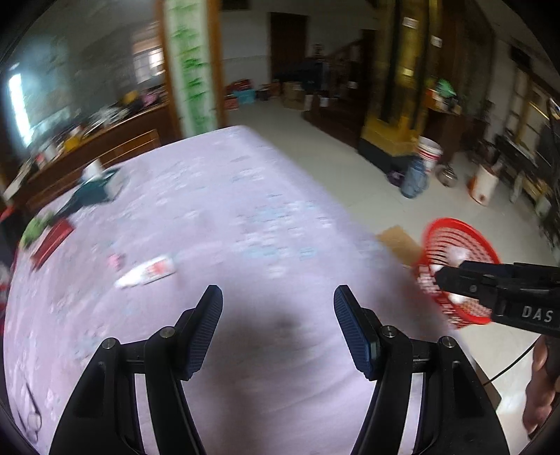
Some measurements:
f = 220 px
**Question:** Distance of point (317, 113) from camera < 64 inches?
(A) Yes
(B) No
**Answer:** (B)

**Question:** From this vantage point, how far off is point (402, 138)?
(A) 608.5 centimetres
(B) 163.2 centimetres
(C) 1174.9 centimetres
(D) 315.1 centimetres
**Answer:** (B)

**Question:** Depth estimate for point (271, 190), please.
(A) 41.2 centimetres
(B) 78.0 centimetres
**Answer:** (A)

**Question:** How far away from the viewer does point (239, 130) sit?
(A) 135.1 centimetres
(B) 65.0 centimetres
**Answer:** (B)

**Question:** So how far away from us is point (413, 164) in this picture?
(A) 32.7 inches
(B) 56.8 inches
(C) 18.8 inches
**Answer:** (B)

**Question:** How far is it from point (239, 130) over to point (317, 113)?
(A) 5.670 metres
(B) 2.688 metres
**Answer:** (B)

